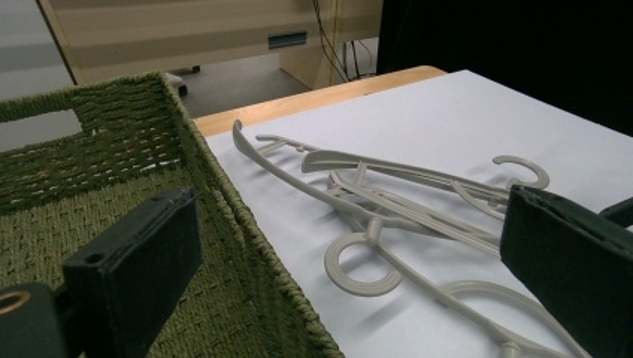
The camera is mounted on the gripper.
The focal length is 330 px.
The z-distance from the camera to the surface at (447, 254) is 31.6 cm.
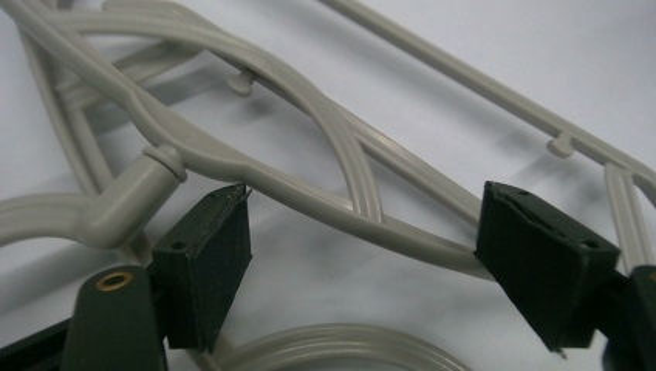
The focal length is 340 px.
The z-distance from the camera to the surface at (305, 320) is 11.1 cm.
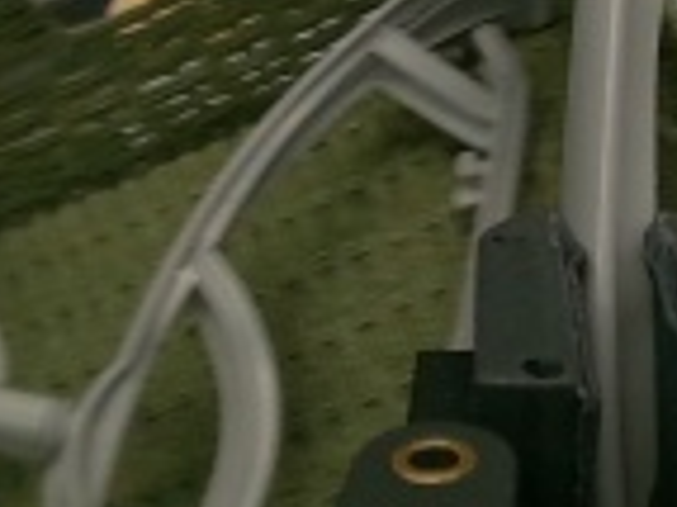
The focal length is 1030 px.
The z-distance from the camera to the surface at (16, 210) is 41.4 cm.
